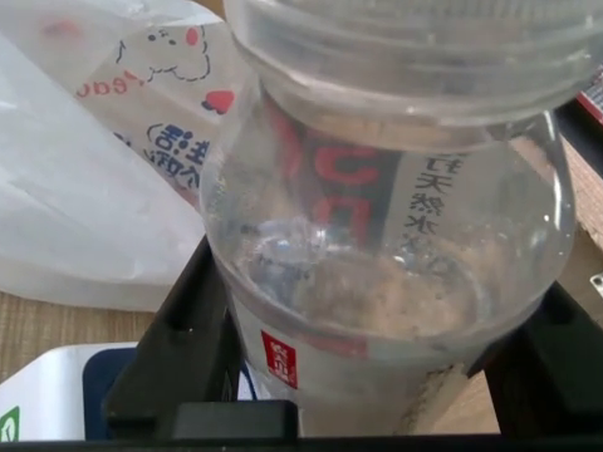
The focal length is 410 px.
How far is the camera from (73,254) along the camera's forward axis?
19.2 centimetres

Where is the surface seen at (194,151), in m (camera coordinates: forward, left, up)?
(0.353, 0.091, 0.064)

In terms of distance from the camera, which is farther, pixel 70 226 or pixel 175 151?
pixel 175 151

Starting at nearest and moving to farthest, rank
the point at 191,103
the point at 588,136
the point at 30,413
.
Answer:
the point at 30,413 → the point at 191,103 → the point at 588,136

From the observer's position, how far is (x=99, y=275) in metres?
0.200

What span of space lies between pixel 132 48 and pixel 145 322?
17.4 centimetres

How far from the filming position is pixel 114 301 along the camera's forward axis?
22.9 centimetres

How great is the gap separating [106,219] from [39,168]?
34 mm

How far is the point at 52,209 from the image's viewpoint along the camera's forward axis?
0.178m

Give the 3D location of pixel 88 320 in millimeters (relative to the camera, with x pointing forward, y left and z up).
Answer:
(234, 120, -54)

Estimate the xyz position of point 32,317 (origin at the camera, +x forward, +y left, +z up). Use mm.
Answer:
(216, 140, -47)

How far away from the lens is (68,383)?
0.160 metres

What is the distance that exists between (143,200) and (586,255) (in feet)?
0.895

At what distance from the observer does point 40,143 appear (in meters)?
0.161

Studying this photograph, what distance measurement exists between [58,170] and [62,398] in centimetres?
8.9

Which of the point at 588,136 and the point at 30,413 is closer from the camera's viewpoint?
the point at 30,413

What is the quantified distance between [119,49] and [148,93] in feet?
0.141

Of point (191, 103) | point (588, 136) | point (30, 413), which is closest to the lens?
point (30, 413)

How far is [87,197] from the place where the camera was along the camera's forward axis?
18.0 centimetres

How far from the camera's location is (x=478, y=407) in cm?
36.6

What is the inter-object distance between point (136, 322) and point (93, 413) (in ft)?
0.322

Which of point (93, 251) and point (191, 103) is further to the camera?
point (191, 103)

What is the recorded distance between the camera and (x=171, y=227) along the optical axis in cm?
20.4
